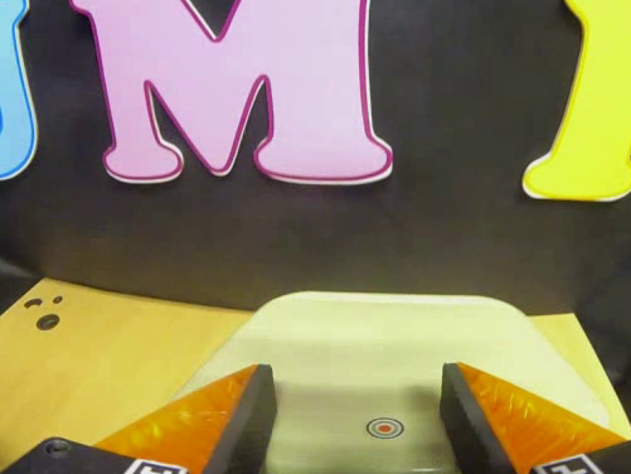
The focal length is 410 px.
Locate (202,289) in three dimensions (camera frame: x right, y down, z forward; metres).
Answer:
(-0.188, 0.100, 0.650)

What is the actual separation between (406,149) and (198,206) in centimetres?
26.6

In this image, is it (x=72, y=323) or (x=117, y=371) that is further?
(x=72, y=323)

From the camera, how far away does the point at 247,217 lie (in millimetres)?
496

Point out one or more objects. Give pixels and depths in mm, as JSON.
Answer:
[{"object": "bin lid", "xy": [384, 427], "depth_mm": 148}]

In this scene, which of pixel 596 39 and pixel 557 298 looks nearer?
pixel 596 39

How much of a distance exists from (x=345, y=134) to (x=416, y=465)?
0.346 meters

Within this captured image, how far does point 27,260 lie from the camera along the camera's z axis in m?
0.700

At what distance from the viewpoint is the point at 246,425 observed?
0.354 ft

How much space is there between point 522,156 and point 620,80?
0.495ft

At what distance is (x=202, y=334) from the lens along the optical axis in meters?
0.661

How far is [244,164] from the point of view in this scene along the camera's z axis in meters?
0.438

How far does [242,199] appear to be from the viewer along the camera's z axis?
1.560 feet

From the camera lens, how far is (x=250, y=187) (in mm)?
461

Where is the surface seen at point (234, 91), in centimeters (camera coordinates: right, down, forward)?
(-8.4, -16.4, 37.8)

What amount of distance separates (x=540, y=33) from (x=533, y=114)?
0.316 feet

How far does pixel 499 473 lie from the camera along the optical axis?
0.244 feet

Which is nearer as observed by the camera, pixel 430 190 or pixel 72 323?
pixel 430 190
